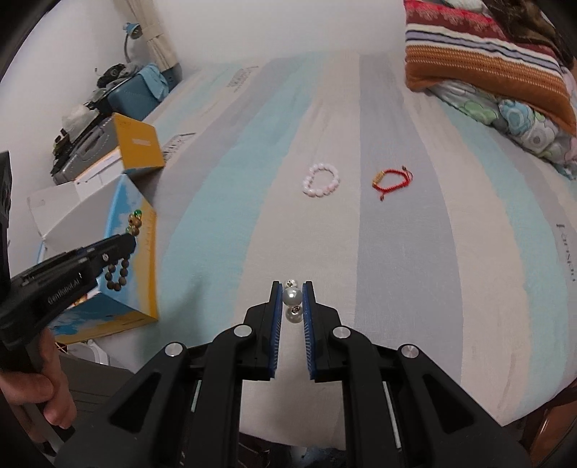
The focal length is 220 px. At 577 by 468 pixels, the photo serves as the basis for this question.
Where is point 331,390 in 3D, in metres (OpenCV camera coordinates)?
(0.041, 0.170, 0.198)

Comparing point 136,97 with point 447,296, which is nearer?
point 447,296

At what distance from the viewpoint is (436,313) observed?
0.223 m

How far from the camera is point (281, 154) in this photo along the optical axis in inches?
17.07

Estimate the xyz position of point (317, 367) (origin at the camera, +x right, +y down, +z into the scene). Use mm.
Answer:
(7, 41, 61)

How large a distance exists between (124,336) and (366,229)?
420 millimetres

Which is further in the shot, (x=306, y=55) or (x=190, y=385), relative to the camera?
(x=306, y=55)

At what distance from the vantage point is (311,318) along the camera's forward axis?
0.085 meters

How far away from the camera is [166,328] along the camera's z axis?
26.0 centimetres

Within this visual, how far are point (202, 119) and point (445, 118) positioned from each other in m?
0.782

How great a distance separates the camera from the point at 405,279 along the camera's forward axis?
0.255m

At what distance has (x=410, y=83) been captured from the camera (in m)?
0.581

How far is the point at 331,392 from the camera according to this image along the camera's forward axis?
0.645 feet

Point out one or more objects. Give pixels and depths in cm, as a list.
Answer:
- striped bed sheet (451, 270): 24.8 cm

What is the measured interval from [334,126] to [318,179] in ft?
0.681

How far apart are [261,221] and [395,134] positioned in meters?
0.369

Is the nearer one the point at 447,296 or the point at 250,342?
the point at 250,342

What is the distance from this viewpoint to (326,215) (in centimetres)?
32.6
